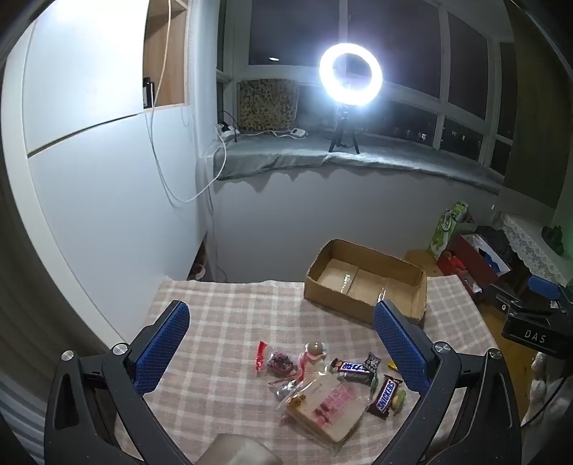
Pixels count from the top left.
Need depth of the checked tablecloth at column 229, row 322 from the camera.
About 40.9 centimetres.

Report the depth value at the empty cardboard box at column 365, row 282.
About 50.1 centimetres.

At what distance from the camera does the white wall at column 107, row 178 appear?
About 27.6 centimetres.

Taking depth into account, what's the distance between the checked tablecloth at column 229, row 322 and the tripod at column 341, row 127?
About 79.3 centimetres.

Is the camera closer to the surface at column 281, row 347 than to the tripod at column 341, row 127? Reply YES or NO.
YES.

